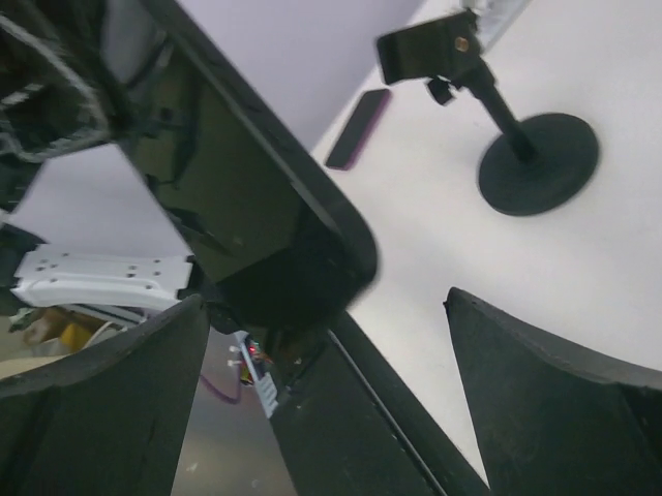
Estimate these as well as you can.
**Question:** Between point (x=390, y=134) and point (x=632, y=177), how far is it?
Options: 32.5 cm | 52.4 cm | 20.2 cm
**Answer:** 32.5 cm

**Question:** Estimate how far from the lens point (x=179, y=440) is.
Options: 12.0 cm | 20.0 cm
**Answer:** 12.0 cm

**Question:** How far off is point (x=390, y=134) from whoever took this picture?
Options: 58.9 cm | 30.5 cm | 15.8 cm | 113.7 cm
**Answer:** 58.9 cm

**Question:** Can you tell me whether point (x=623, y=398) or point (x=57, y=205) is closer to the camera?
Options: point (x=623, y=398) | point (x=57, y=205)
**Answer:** point (x=623, y=398)

